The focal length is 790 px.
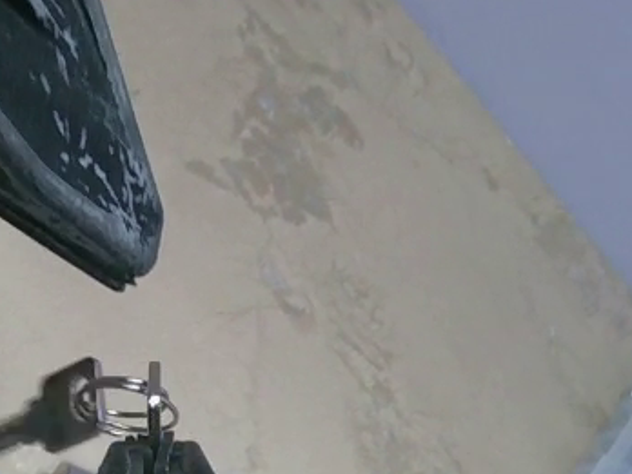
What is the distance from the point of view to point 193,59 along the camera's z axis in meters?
0.527

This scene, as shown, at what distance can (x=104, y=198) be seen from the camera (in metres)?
0.108

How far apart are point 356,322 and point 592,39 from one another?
33.5 centimetres

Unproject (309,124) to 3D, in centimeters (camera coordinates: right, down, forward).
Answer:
(-0.7, -7.9, 57.8)

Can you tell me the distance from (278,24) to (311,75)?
4.6cm

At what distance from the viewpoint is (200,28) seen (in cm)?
54.6

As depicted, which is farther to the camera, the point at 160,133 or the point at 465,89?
the point at 465,89

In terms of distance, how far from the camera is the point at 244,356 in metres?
0.447

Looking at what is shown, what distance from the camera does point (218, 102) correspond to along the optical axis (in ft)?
1.723

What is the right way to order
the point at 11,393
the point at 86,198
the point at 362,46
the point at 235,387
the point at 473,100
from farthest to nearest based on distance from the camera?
the point at 473,100, the point at 362,46, the point at 235,387, the point at 11,393, the point at 86,198

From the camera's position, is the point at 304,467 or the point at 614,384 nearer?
the point at 304,467

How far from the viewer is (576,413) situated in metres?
0.641

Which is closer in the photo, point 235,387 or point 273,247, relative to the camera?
point 235,387

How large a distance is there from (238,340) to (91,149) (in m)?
0.350

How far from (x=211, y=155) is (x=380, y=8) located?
0.919 feet

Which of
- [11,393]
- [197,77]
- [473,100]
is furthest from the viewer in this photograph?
[473,100]

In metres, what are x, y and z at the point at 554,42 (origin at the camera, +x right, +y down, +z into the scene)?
(0.191, -0.158, 0.706)

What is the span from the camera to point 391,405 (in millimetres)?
510

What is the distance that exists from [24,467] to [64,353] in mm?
61

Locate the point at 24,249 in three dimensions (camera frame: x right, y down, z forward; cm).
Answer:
(-14.7, 0.6, 38.2)

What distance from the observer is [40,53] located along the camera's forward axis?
0.101m

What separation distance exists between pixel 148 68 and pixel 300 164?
0.124 metres

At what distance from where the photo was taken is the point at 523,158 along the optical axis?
757 millimetres
